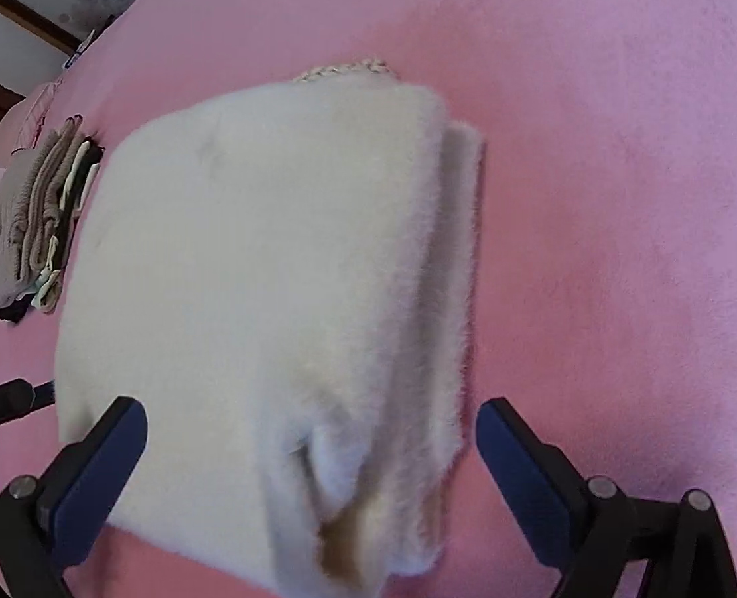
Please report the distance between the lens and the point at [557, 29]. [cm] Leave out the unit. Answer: 18
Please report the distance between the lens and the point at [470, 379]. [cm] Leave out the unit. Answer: 17
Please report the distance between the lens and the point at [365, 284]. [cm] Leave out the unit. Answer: 16
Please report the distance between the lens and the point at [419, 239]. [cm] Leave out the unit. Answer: 17
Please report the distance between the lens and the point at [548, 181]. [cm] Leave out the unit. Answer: 17
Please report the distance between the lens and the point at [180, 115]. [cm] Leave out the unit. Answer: 26
